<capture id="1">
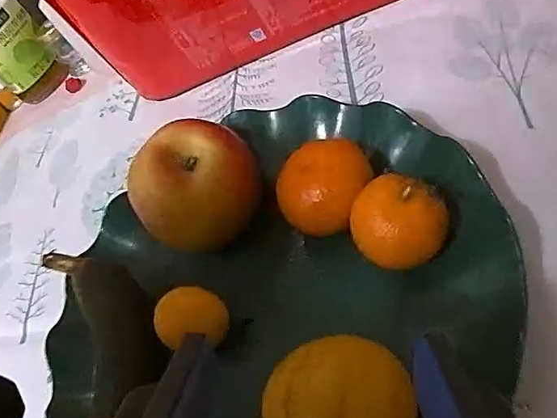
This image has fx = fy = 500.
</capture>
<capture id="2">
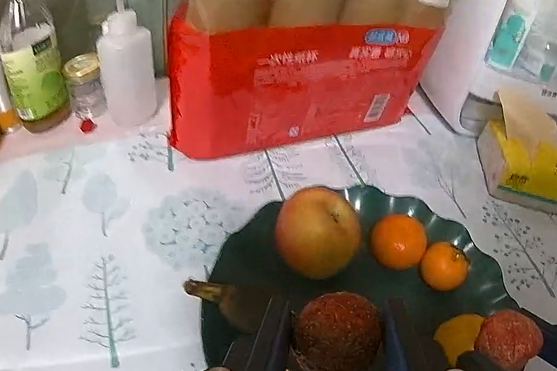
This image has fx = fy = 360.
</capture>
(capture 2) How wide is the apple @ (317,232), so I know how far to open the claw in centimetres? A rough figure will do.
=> 6 cm
